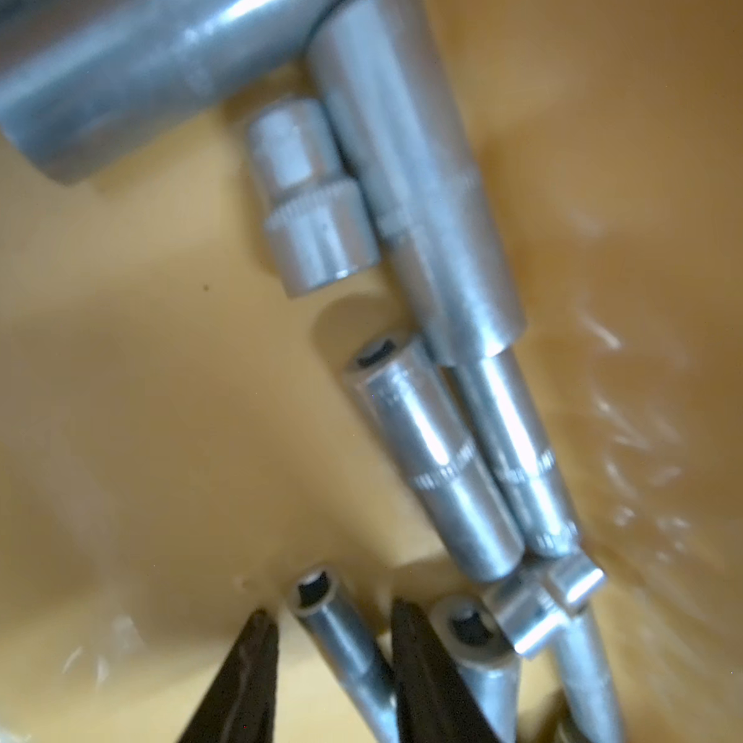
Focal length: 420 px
If someone slid the thin silver metal socket over to the sockets, would it travel up or down in the frame?
[A] down
[B] up
-> B
Looking at this photo, which direction (right or left) should the gripper shift to line up with the sockets?
[A] right
[B] left
-> A
